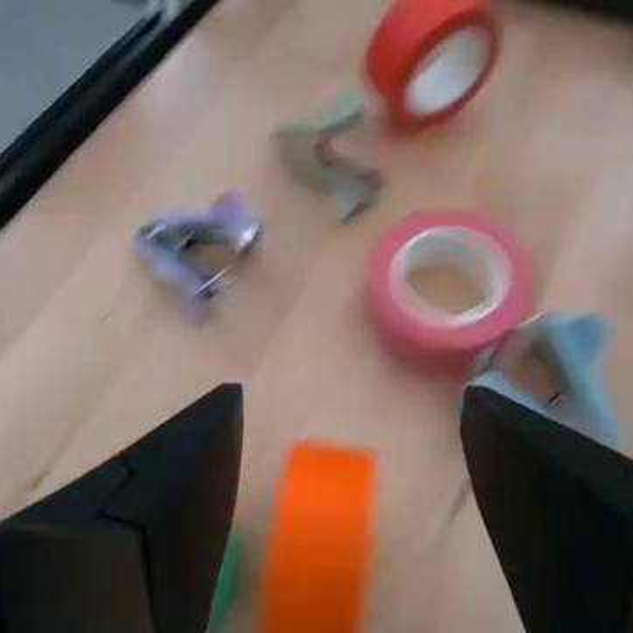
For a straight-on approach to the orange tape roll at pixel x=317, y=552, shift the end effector 1cm to the left and 4cm down.
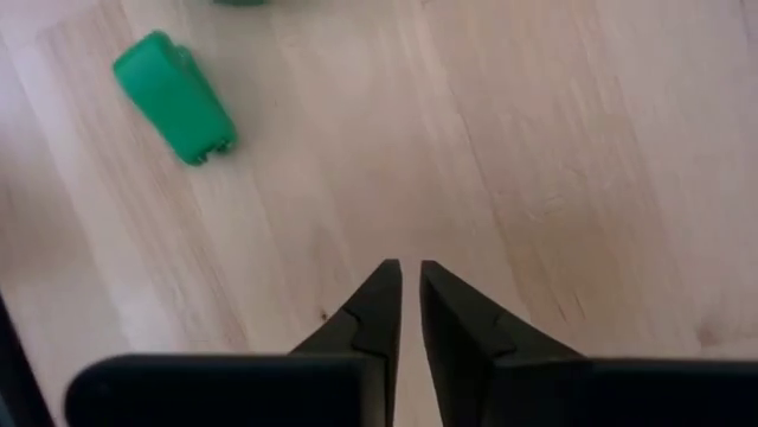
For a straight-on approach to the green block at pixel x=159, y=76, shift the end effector 8cm to the left and 5cm up.
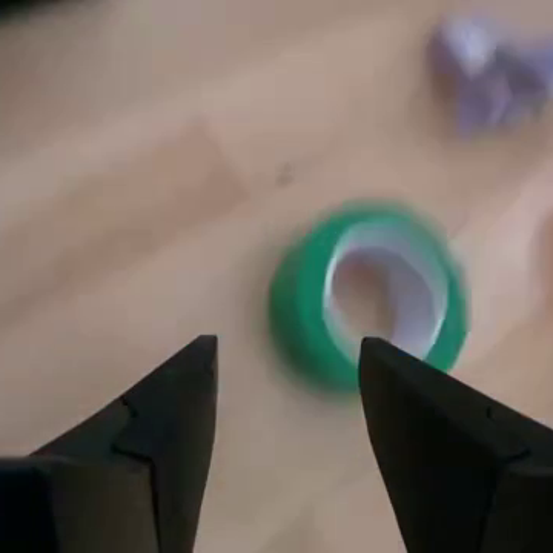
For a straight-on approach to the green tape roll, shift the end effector 3cm to the right and 1cm up.
